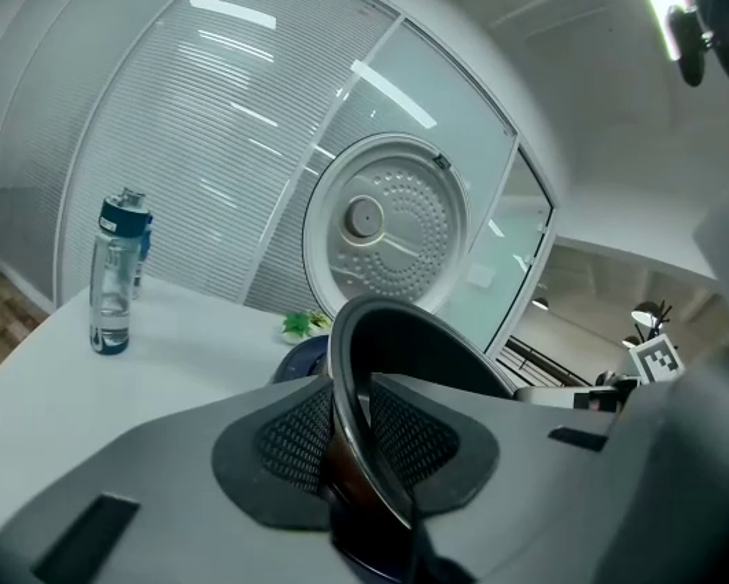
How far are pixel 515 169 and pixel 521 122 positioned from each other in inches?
14.49

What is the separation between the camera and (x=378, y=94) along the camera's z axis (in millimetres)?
734

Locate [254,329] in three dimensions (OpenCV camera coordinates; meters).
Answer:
(-0.297, 0.106, 0.521)

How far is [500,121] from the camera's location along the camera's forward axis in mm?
1012

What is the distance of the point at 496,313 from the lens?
1.731 m

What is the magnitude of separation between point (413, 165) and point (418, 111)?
0.981 meters

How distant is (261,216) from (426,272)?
0.751 m

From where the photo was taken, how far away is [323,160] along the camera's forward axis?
77.6 cm

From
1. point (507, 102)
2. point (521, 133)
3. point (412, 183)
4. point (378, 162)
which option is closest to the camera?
point (378, 162)

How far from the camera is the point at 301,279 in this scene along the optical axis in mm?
935

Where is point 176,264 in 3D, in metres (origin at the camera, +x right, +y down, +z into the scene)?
(-0.810, -0.102, 0.694)

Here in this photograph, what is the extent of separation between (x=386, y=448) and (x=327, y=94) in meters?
1.107

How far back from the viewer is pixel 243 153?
64.8 cm

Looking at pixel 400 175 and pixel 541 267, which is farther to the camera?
pixel 541 267

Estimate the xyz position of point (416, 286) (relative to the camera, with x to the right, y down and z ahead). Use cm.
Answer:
(7.9, -0.8, 31.0)

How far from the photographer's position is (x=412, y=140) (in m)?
0.210

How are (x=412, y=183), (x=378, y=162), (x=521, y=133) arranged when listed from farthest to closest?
(x=521, y=133), (x=412, y=183), (x=378, y=162)

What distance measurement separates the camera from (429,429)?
7.2 centimetres

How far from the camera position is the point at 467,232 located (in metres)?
0.312

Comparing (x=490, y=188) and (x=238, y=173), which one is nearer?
(x=238, y=173)

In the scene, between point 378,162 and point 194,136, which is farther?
point 194,136

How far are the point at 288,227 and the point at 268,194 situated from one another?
0.165 meters

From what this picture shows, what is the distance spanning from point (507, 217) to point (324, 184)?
1719mm
